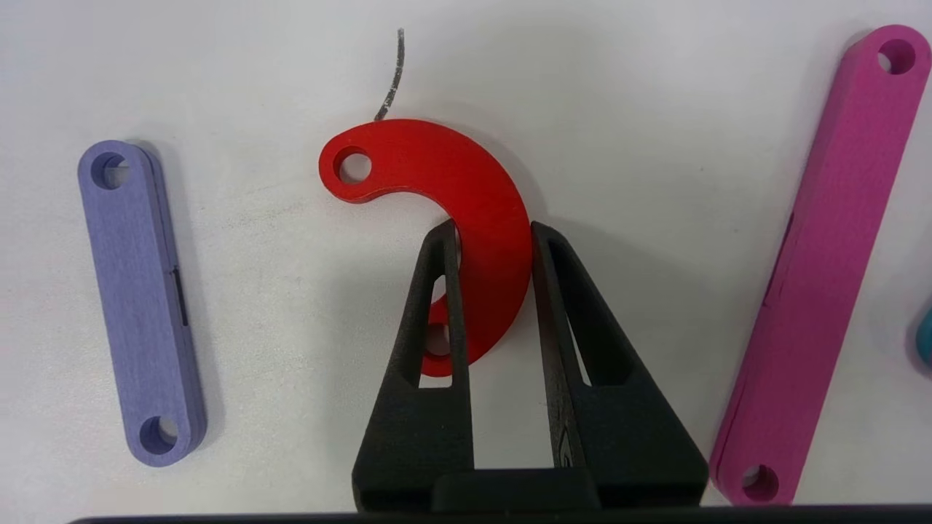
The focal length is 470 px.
**Question:** Seen from the camera, in which direction would pushing the pink strip @ (818, 270) sideways never bring it nearer to the purple strip @ (141, 303): left or right?
**Answer:** right

**Question:** If the gripper were directly over the purple strip @ (141, 303) but should be over the pink strip @ (818, 270), which way should it shift to correct the error, right or left?
**Answer:** right

